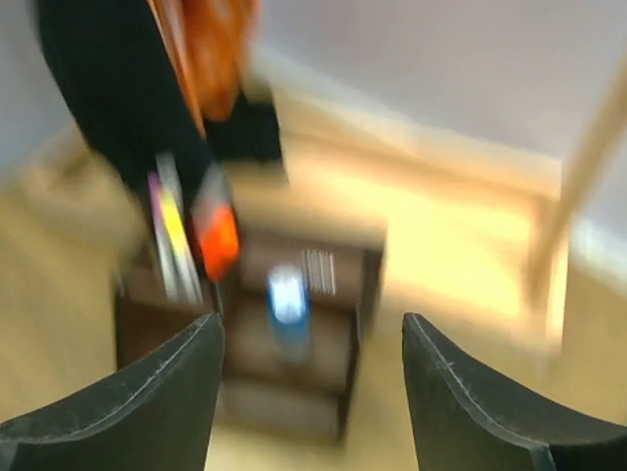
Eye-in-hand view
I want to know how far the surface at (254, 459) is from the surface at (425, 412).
around 36 centimetres
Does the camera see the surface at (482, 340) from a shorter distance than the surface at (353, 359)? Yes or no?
no
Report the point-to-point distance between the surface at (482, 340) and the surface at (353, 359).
around 16 centimetres
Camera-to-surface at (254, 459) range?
around 43 centimetres
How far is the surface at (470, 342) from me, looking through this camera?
around 47 centimetres
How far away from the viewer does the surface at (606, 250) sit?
around 59 centimetres
